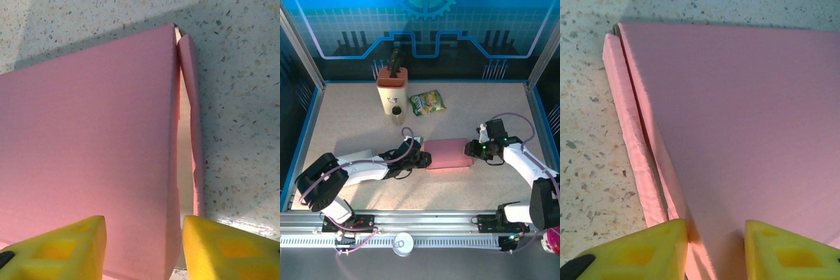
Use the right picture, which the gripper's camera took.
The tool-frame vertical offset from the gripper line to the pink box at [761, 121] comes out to 29 mm up.
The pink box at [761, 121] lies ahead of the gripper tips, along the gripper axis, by 46 mm.
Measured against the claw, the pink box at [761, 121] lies right.
